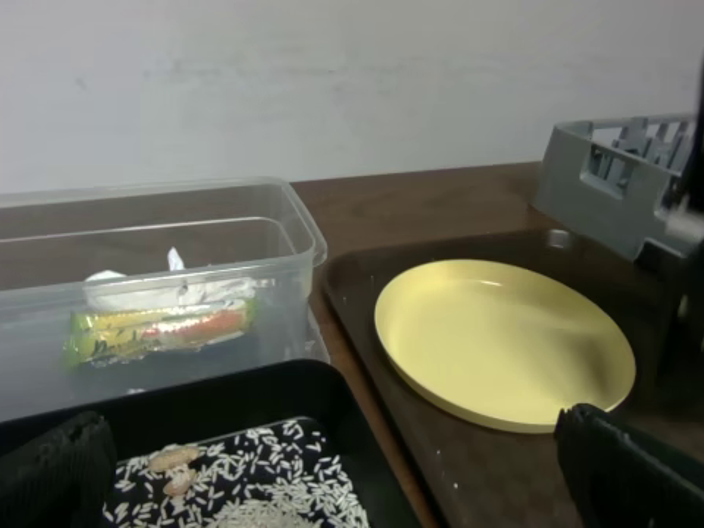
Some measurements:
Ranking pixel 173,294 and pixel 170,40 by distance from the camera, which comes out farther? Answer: pixel 170,40
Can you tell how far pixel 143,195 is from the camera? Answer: 34 centimetres
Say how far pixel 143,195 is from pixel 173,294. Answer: 13 centimetres
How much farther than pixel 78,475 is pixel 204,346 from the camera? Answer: 19 centimetres
